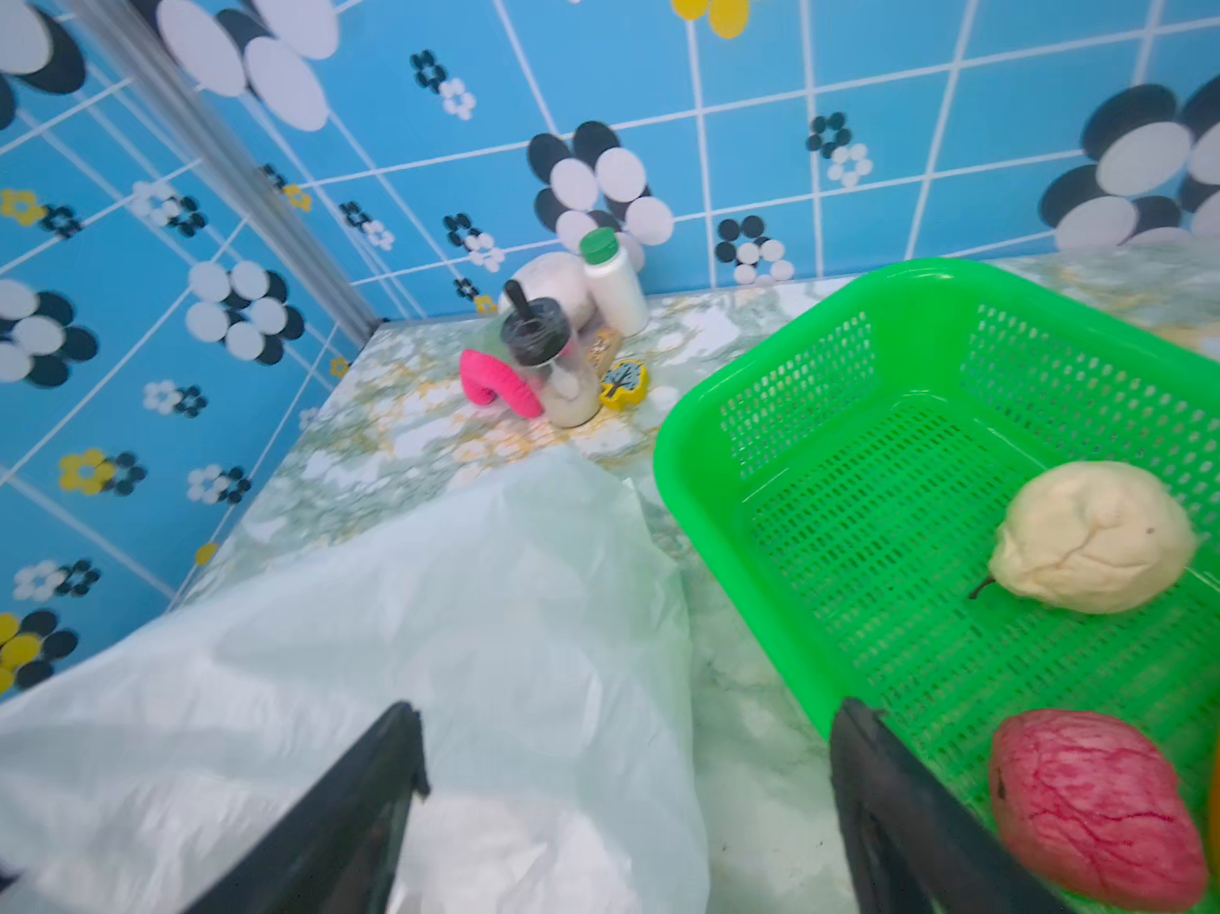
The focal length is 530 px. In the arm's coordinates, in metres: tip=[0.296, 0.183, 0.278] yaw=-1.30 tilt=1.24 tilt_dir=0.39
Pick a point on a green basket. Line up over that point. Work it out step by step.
Green basket: pixel (690, 473)
Where the gripper would land: (770, 889)
Offset right in the picture ≈ -0.007 m
Offset up in the picture ≈ 0.211 m
Picture right, in the arm's axes = (cos(yaw), sin(yaw)) = (cos(-1.30), sin(-1.30)) = (0.267, -0.964)
Picture up, in the arm's axes = (-sin(yaw), cos(yaw)) = (0.964, 0.267)
Move = offset right * picture right + offset up * picture up = -0.007 * (0.267, -0.964) + 0.211 * (0.964, 0.267) = (0.202, 0.063) m
Target = tip + move = (0.296, 0.183) + (0.202, 0.063) = (0.498, 0.246) m
Length of the move = sqrt(0.202^2 + 0.063^2) = 0.212 m
Lined up before the move (within 0.02 m)? 0.212 >= 0.02, so no
